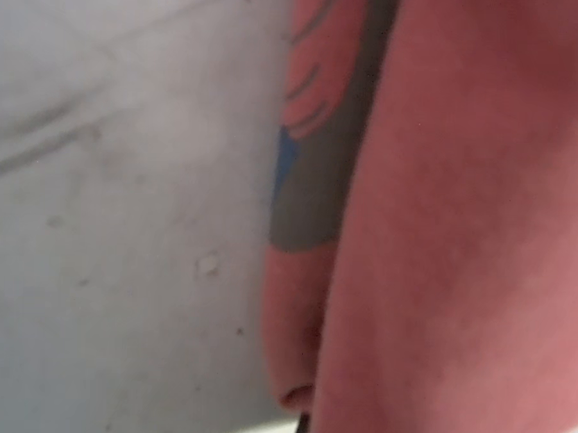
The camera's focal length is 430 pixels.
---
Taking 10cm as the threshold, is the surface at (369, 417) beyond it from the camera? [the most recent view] no
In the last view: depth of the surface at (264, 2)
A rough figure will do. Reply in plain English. That's 5cm.
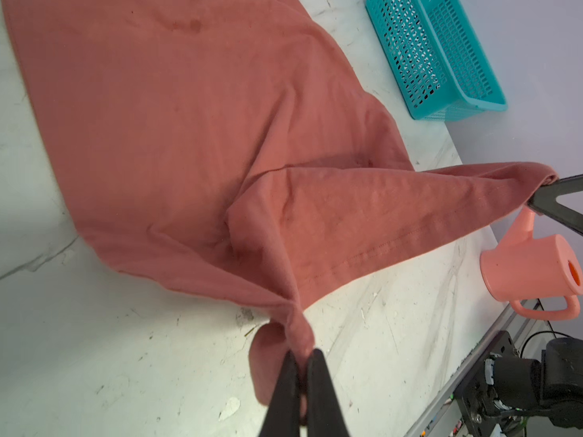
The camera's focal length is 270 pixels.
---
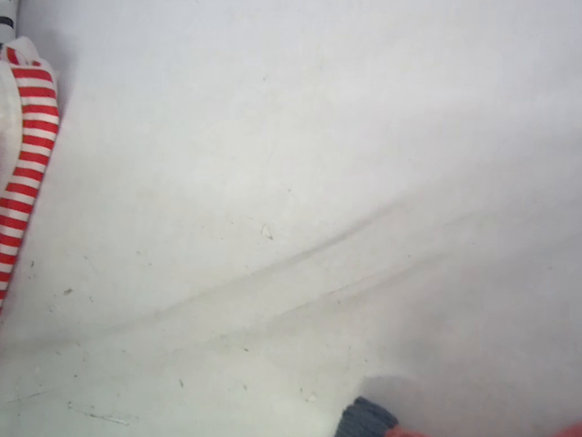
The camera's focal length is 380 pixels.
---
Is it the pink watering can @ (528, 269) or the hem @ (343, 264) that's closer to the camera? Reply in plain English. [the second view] The hem, I think.
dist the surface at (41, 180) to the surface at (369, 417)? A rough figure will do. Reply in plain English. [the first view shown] That's roughly 6cm.
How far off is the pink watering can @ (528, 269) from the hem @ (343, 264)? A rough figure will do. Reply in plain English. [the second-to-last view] I get 40cm.
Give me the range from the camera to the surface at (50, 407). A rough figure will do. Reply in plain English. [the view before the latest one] About 18cm from the camera.
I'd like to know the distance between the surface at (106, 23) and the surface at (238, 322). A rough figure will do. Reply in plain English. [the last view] The distance is about 19cm.
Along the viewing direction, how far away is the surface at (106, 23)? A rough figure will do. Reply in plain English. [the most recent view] That's 25cm.
